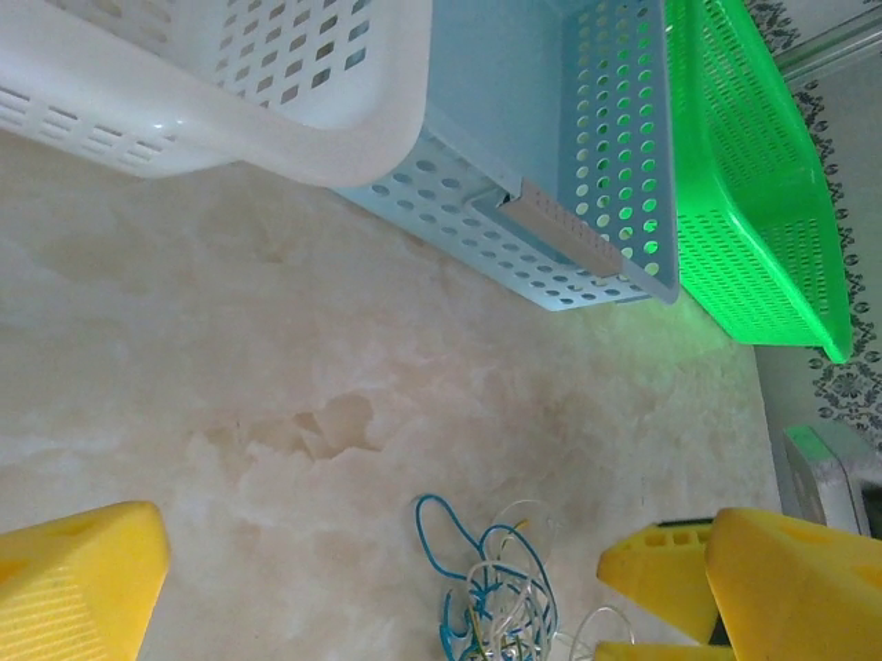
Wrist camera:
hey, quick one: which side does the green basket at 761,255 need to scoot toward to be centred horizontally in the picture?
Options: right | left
left

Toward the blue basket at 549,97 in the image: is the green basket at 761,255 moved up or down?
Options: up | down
up

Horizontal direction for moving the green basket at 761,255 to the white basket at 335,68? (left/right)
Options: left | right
left

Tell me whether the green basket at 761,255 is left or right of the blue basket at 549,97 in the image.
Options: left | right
right

